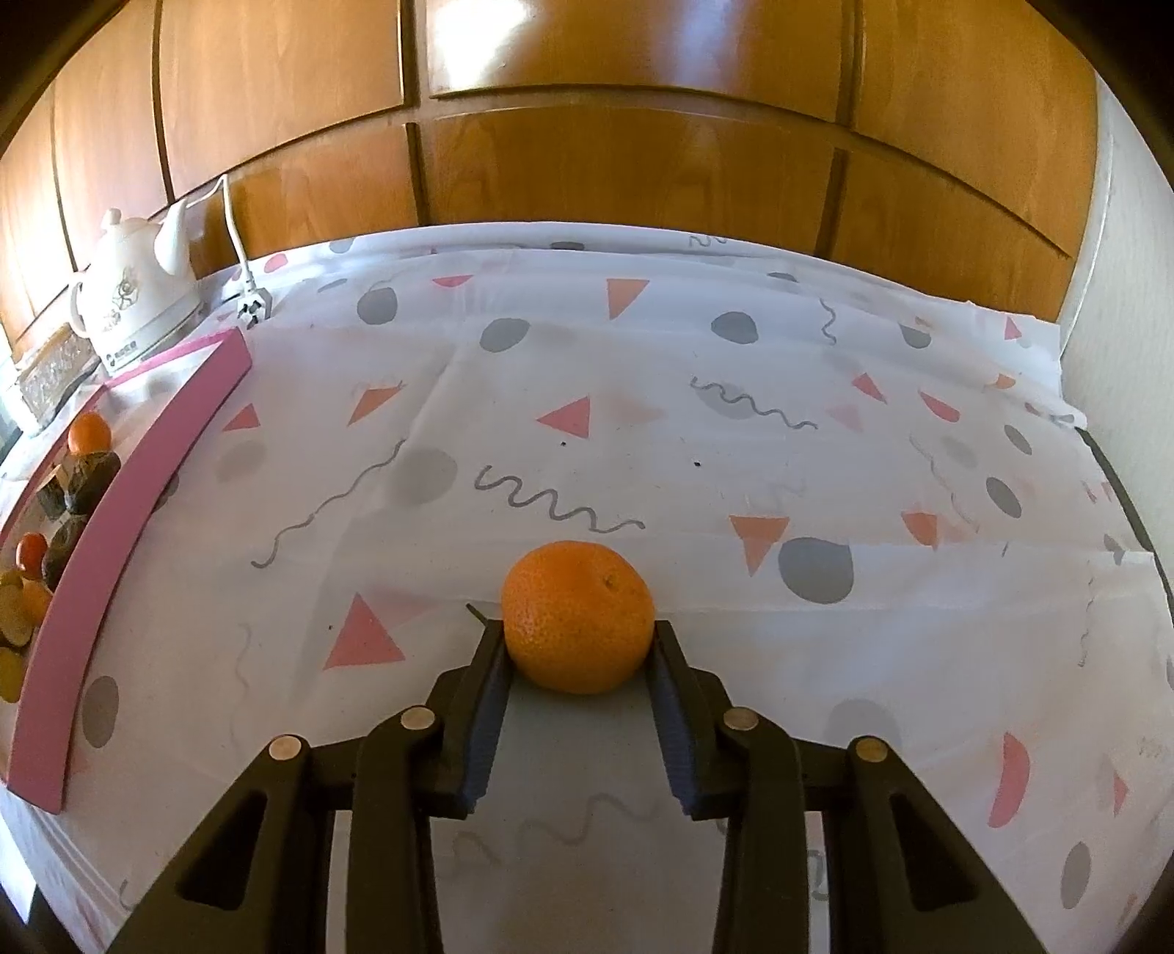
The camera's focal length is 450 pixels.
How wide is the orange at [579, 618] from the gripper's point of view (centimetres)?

3.8 cm

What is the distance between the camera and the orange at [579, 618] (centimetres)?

10.2 cm

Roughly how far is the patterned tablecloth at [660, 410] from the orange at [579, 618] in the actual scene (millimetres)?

128 mm

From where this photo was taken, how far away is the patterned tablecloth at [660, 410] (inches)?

7.9 in

